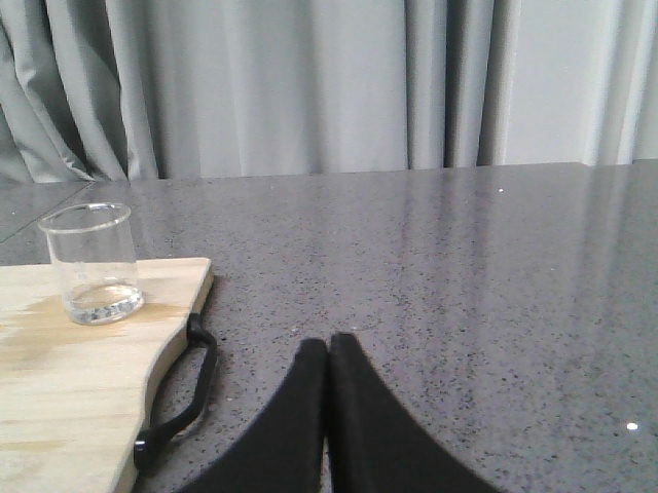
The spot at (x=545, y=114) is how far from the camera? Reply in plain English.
It's roughly 68.8 cm from the lens.
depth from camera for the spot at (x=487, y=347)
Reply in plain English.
Close to 29.7 cm.
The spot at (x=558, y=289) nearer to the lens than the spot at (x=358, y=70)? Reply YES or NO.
YES.
